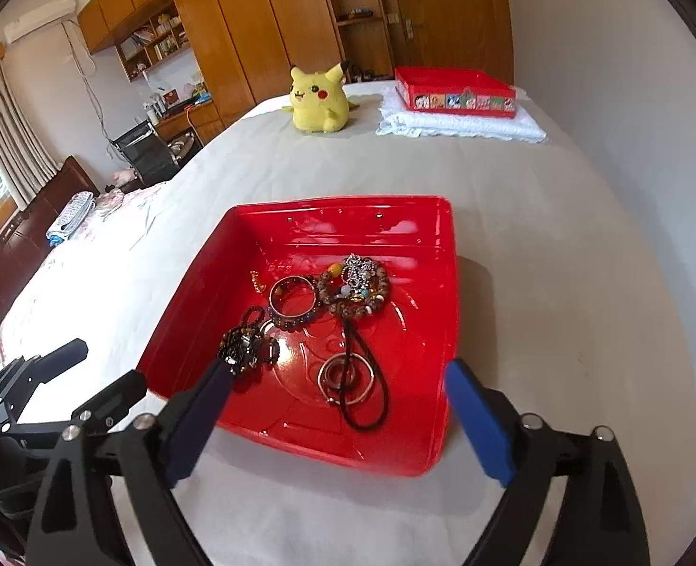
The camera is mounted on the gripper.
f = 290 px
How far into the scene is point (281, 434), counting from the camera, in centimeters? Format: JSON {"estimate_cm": 21.3}
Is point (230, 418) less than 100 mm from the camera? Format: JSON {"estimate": false}
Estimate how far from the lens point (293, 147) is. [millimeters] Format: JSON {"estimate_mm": 552}
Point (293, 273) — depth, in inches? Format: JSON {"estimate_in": 12.7}
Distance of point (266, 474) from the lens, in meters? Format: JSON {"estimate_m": 0.191}
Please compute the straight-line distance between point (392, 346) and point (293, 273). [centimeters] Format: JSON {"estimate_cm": 14.2}
